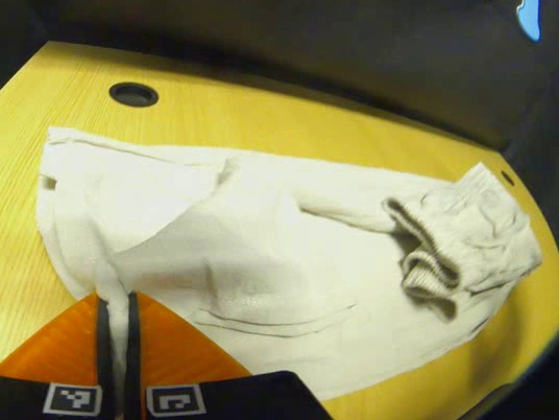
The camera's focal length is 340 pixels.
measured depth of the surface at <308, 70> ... 41.8 centimetres
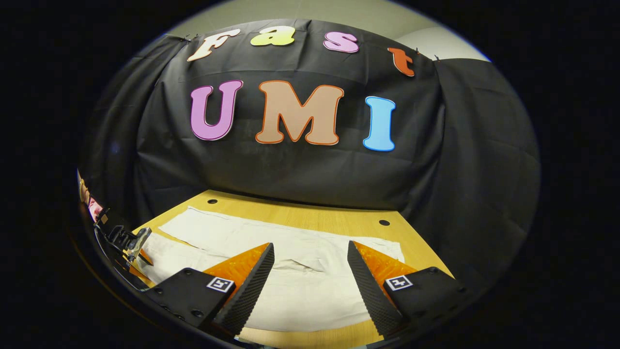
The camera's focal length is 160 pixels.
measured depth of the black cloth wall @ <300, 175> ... 63.3 centimetres
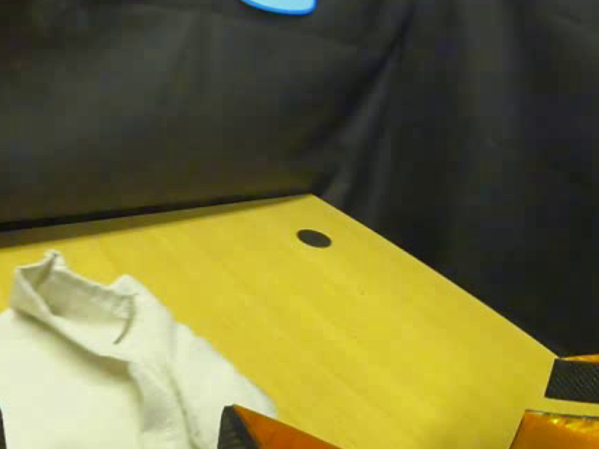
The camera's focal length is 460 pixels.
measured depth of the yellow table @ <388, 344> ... 49.0 centimetres
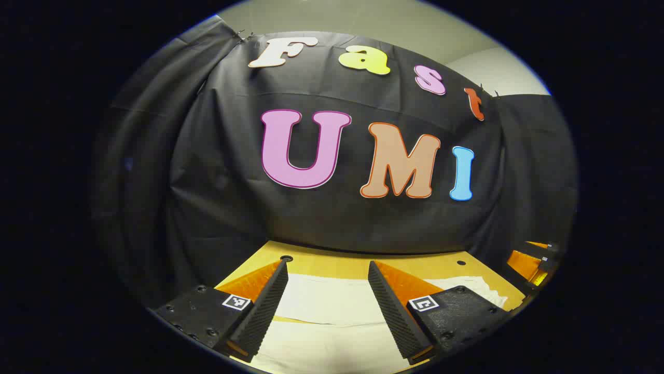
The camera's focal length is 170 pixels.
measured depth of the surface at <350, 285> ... 37.0 centimetres
